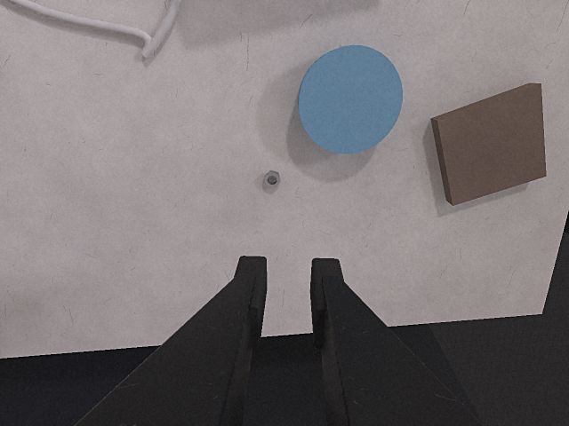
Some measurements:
> Now find how far the nut seen at [269, 183] is from the surface at [78, 141].
1: 12.4 centimetres
2: 20.2 centimetres
1: 12.4 centimetres
> Give the 3D distance separating the tile seen at [491, 144] and the cap seen at [350, 98].
1: 4.5 centimetres
2: 2.2 centimetres
3: 1.1 centimetres
4: 9.2 centimetres
4: 9.2 centimetres
> Could you work out the distance between the surface at [435, 165] and the surface at [39, 418]?
1: 62.2 centimetres
2: 94.0 centimetres
1: 62.2 centimetres
